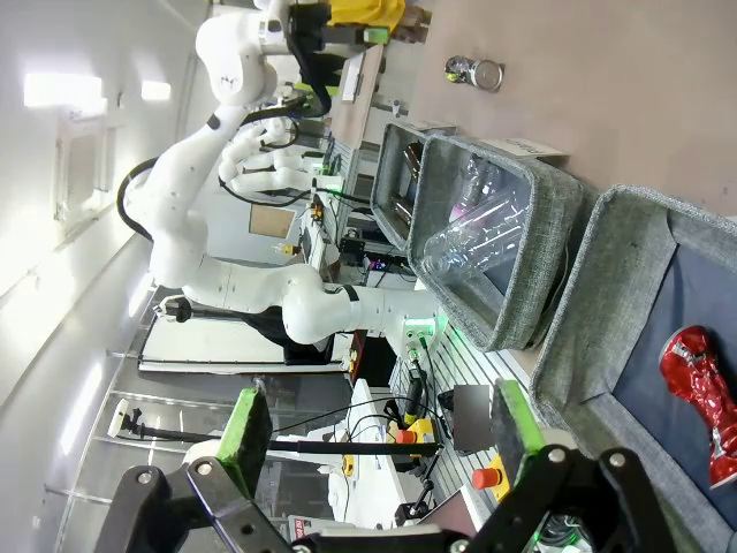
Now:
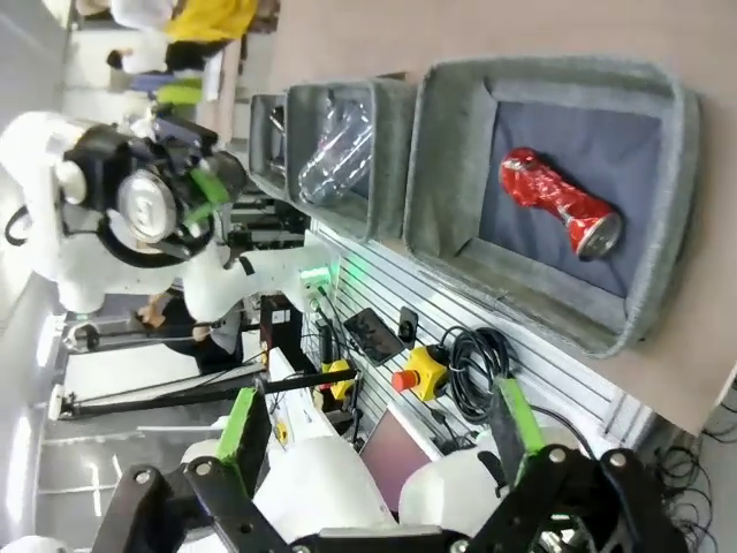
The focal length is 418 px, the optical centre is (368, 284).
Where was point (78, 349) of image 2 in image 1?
[167, 318]
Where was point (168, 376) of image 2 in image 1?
[253, 357]
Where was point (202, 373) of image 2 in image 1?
[287, 362]
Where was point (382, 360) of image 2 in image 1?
[467, 452]
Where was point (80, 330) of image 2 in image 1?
[172, 301]
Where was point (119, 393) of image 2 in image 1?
[200, 362]
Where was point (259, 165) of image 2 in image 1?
[384, 200]
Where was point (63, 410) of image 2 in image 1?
[125, 427]
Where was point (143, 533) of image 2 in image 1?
on the gripper
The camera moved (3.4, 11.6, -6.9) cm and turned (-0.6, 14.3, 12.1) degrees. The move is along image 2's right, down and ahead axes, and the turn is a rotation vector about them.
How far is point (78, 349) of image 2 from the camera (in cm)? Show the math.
In image 1: (167, 318)
Lens distortion: too large to triangulate
Depth: about 214.3 cm
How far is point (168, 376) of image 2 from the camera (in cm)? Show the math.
In image 1: (253, 357)
Lens distortion: too large to triangulate
Depth: about 374.6 cm
